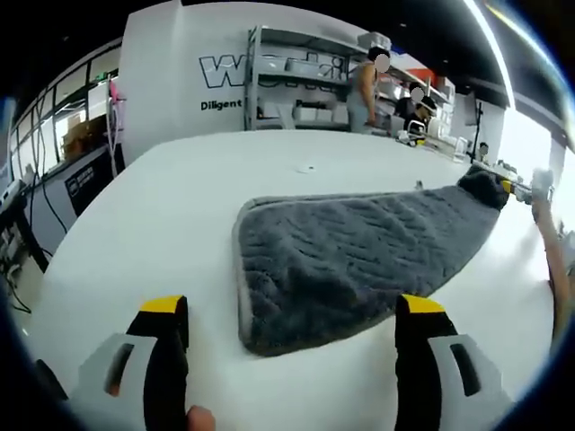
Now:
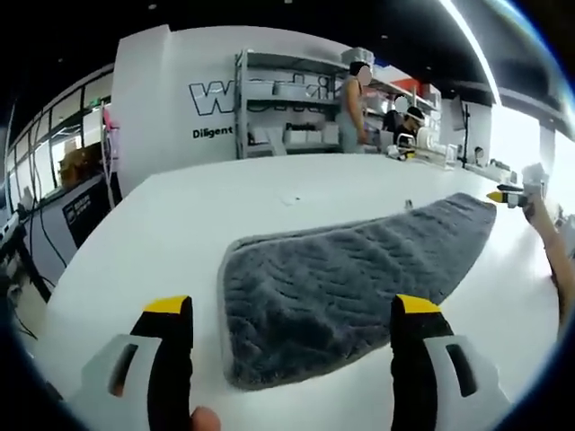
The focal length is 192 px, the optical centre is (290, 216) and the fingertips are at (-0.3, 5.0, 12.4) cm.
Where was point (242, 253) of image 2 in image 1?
[258, 212]
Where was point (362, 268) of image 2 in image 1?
[379, 234]
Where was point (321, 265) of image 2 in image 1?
[339, 228]
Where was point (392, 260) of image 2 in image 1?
[407, 231]
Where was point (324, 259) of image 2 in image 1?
[342, 222]
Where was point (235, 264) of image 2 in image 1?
[251, 222]
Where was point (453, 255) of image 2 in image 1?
[462, 236]
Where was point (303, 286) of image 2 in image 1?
[323, 246]
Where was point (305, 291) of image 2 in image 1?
[325, 251]
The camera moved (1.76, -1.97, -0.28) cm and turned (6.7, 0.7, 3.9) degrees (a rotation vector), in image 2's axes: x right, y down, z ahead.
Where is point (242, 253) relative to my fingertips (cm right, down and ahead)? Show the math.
In image 1: (258, 212)
Lens distortion: too large to triangulate
Depth by eye ≈ 20.7 cm
Right of the camera ≈ -5.4 cm
Down from the camera ≈ 4.2 cm
From the fingertips = (right, down, depth) − fingertips = (-5.4, 4.2, 20.7) − (-0.3, 5.0, 12.4) = (-5.1, -0.8, 8.3) cm
Between the fingers? no
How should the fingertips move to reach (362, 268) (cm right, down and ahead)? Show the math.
In image 1: (379, 234)
Lens distortion: too large to triangulate
Depth by eye ≈ 18.6 cm
Right of the camera ≈ 7.5 cm
Down from the camera ≈ 5.4 cm
From the fingertips = (right, down, depth) − fingertips = (7.5, 5.4, 18.6) − (-0.3, 5.0, 12.4) = (7.8, 0.4, 6.2) cm
Between the fingers? no
